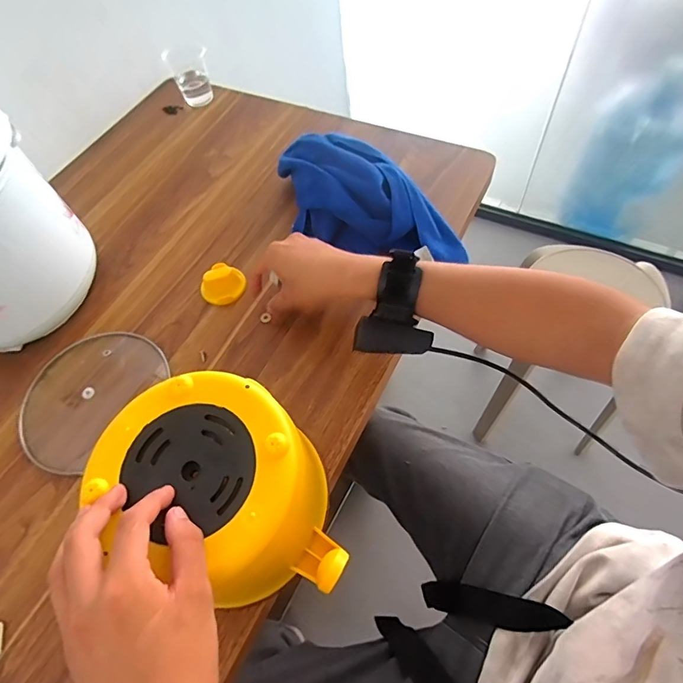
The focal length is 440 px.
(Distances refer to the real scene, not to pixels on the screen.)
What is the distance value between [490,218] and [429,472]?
1145 millimetres

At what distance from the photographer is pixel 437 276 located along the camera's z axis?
0.384 m

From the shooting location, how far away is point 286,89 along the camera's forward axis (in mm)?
1411

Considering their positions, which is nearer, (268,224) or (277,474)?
(277,474)

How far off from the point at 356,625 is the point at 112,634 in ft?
2.765

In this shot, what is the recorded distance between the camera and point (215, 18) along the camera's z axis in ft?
4.039

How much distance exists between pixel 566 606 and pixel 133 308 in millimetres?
579

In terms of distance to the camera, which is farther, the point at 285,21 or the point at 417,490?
the point at 285,21

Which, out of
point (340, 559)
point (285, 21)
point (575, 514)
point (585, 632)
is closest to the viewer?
point (340, 559)

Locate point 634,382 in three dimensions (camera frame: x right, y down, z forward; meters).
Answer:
(0.203, 0.028, 0.304)

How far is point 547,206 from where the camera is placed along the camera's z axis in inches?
56.00

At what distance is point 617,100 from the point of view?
45.00 inches

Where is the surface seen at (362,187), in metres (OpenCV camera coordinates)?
(0.024, -0.173, 0.497)

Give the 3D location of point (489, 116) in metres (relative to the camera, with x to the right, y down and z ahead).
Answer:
(0.507, -0.773, 1.509)

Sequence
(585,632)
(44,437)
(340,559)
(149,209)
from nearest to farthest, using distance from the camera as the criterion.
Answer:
(340,559) → (585,632) → (44,437) → (149,209)

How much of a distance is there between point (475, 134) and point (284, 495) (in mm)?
1564

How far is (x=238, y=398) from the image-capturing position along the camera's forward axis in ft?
1.090

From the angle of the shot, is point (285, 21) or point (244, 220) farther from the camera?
point (285, 21)

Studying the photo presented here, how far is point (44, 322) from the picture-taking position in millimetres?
499

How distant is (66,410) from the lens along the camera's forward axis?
471 millimetres

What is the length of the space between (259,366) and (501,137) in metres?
1.417

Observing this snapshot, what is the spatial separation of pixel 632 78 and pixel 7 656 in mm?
1502

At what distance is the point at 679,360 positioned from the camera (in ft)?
0.930
